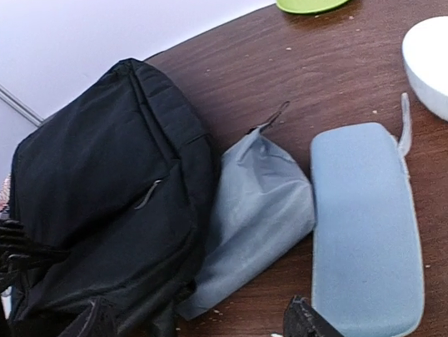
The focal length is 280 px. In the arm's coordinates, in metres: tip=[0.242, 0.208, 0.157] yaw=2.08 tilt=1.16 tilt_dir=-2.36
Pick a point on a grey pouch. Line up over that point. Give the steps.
Grey pouch: pixel (264, 210)
Spot straight below the gripper: (296, 327)
Gap right in the picture ≈ 0.003 m
Gap up in the picture ≈ 0.084 m
Picture right, in the arm's axes = (cos(yaw), sin(yaw)) = (cos(2.08), sin(2.08)) = (-0.487, 0.873)
Picture up, in the arm's axes = (-sin(yaw), cos(yaw)) = (-0.873, -0.487)
Move = gap right × picture right + gap up × picture up = 0.003 × (-0.487, 0.873) + 0.084 × (-0.873, -0.487) = (-0.075, -0.038) m
Goal = tip + move = (0.242, 0.208) + (-0.075, -0.038) = (0.167, 0.170) m
Distance to move = √((-0.075)² + (-0.038)²) = 0.084 m
Lined up before moving (within 0.02 m)? 0.084 ≥ 0.02, so no
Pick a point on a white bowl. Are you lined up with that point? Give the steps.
White bowl: pixel (432, 80)
Spot straight below the gripper: (296, 327)
Gap right in the picture ≈ 0.171 m
Gap up in the picture ≈ 0.137 m
Picture right, in the arm's axes = (cos(yaw), sin(yaw)) = (cos(2.08), sin(2.08)) = (-0.487, 0.873)
Picture up, in the arm's axes = (-sin(yaw), cos(yaw)) = (-0.873, -0.487)
Move = gap right × picture right + gap up × picture up = 0.171 × (-0.487, 0.873) + 0.137 × (-0.873, -0.487) = (-0.203, 0.083) m
Goal = tip + move = (0.242, 0.208) + (-0.203, 0.083) = (0.039, 0.291) m
Distance to move = √((-0.203)² + 0.083²) = 0.219 m
Lined up (within 0.02 m)? 0.219 ≥ 0.02, so no
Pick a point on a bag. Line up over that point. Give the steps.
Bag: pixel (114, 180)
Spot straight below the gripper: (296, 327)
Gap right in the picture ≈ -0.135 m
Gap up in the picture ≈ 0.146 m
Picture right, in the arm's axes = (cos(yaw), sin(yaw)) = (cos(2.08), sin(2.08)) = (-0.487, 0.873)
Picture up, in the arm's axes = (-sin(yaw), cos(yaw)) = (-0.873, -0.487)
Move = gap right × picture right + gap up × picture up = -0.135 × (-0.487, 0.873) + 0.146 × (-0.873, -0.487) = (-0.062, -0.189) m
Goal = tip + move = (0.242, 0.208) + (-0.062, -0.189) = (0.180, 0.019) m
Distance to move = √((-0.062)² + (-0.189)²) = 0.199 m
Lined up before moving (within 0.02 m)? 0.199 ≥ 0.02, so no
